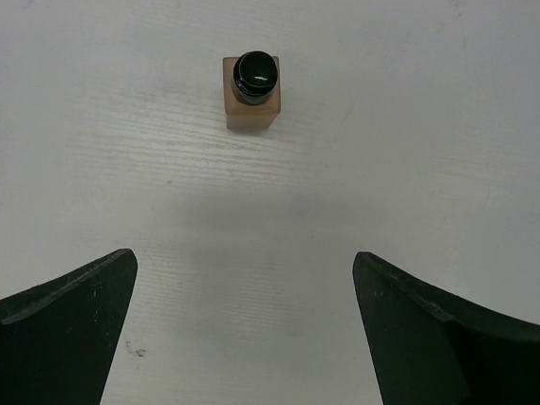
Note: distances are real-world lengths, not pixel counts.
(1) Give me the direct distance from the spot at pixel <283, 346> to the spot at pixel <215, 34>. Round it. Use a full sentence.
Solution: From the spot at pixel <283, 346> to the spot at pixel <215, 34> it is 0.23 m.
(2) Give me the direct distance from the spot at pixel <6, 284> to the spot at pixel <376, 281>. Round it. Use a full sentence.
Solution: From the spot at pixel <6, 284> to the spot at pixel <376, 281> it is 0.26 m.
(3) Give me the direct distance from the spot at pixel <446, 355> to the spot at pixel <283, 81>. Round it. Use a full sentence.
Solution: From the spot at pixel <446, 355> to the spot at pixel <283, 81> it is 0.23 m.
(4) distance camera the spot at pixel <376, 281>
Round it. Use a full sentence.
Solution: The distance between the lens and the spot at pixel <376, 281> is 0.12 m.
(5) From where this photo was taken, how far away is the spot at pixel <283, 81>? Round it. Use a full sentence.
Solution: In camera coordinates, the spot at pixel <283, 81> has a depth of 0.27 m.
